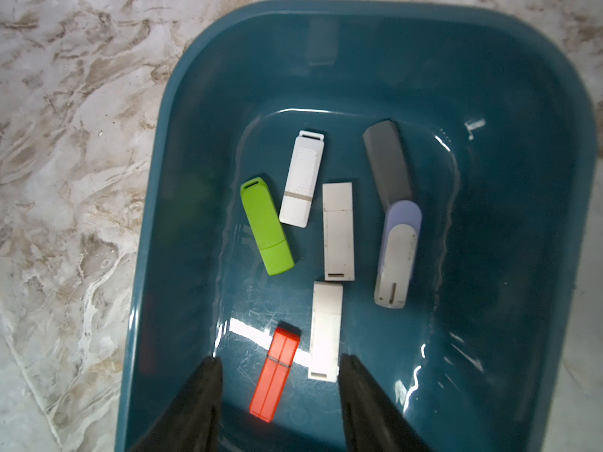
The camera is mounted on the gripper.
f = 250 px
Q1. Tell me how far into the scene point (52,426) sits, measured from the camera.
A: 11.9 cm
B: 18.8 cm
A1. B

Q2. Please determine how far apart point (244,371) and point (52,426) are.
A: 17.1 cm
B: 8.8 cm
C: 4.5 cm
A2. A

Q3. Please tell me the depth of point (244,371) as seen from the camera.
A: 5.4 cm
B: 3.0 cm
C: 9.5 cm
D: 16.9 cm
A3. D

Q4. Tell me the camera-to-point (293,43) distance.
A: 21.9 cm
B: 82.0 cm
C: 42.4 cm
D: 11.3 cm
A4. D

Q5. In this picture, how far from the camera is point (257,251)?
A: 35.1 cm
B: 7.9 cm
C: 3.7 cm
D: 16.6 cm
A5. D

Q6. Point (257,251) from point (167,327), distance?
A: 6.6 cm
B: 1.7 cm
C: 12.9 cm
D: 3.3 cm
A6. A

